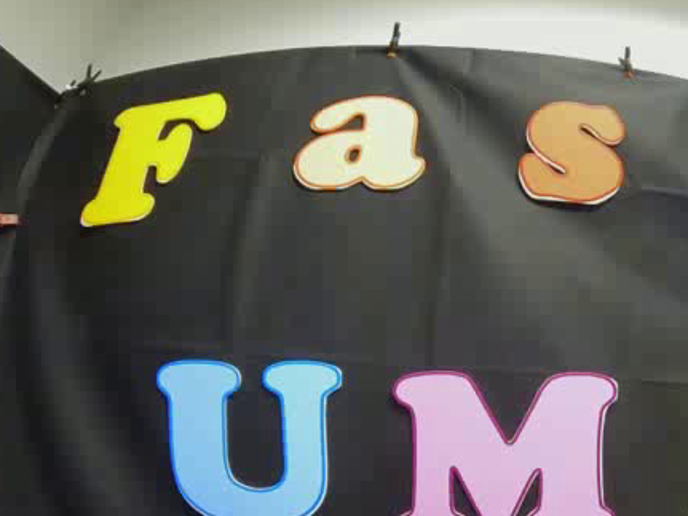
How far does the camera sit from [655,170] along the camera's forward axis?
0.968m

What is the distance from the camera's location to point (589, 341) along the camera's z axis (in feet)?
2.633

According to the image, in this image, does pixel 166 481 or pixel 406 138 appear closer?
pixel 166 481

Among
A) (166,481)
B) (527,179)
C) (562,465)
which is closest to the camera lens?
(562,465)

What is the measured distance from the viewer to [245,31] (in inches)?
56.10

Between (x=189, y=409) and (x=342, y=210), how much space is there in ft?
1.604

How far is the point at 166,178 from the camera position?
1.103 metres

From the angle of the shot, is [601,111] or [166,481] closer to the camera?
[166,481]

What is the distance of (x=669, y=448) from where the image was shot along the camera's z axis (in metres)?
0.686

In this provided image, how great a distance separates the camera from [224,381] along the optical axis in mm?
880

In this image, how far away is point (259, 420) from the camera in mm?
839

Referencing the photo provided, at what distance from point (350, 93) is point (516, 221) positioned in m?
0.514

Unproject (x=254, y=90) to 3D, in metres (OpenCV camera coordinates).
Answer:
(-0.245, -0.455, 1.186)

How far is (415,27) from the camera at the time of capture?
1.313 metres

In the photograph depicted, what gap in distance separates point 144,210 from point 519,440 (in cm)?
91.1

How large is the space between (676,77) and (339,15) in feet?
3.082

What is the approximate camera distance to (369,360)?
0.853 metres

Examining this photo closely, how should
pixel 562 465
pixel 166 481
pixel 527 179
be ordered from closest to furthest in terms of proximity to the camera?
1. pixel 562 465
2. pixel 166 481
3. pixel 527 179

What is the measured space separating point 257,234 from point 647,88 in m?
0.974

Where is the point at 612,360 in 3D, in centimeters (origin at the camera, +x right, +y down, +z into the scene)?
(44.8, 19.1, 77.9)

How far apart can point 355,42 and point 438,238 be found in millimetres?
739

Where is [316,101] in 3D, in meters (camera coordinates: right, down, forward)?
(-0.088, -0.399, 1.139)

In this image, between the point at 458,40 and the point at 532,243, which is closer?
the point at 532,243
